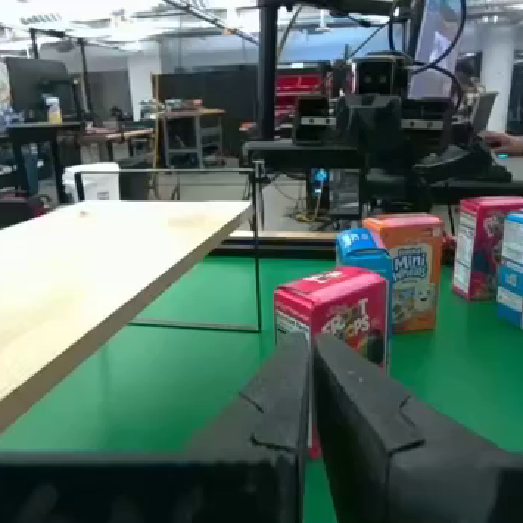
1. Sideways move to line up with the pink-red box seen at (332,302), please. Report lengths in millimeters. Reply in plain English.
Lining my fingers up with the pink-red box seen at (332,302) takes a sideways move of 32 mm right.
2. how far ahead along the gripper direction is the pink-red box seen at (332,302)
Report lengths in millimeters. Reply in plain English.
Measured along the approach axis, the fingertips are short of the pink-red box seen at (332,302) by 188 mm.
